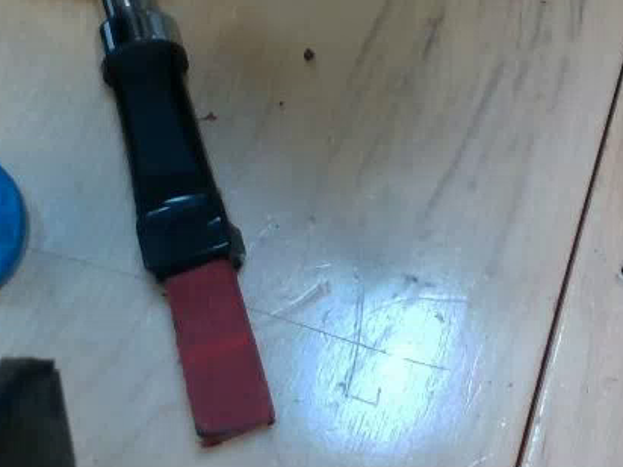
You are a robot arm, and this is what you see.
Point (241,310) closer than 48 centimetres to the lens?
yes
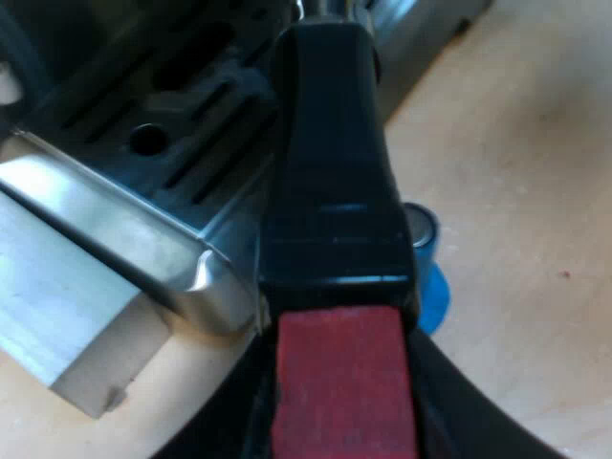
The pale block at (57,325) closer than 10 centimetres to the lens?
no
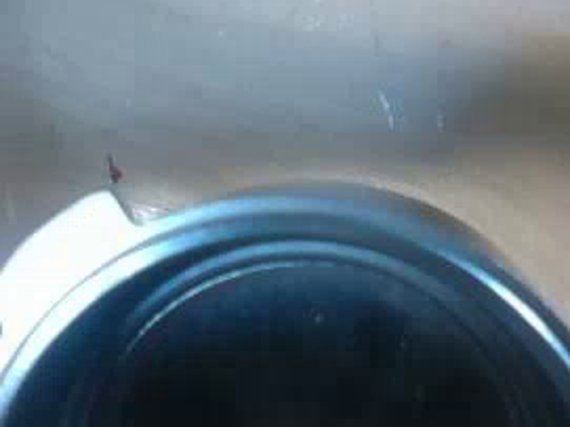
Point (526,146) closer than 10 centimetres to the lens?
no
